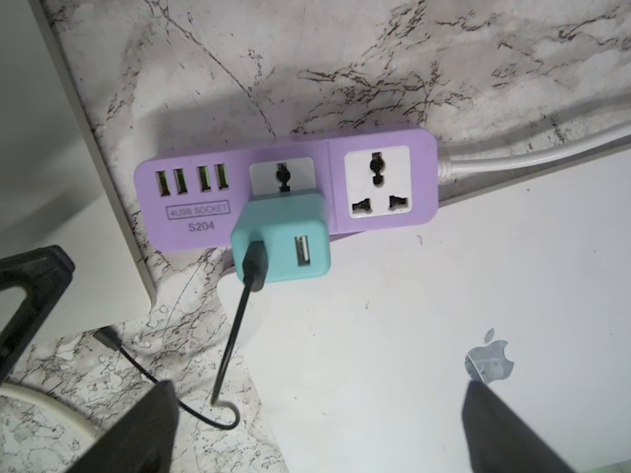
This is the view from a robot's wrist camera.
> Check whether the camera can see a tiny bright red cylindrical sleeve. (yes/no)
no
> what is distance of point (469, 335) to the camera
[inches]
9.1 inches
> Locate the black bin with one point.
not in the image
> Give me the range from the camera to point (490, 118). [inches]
8.0 inches
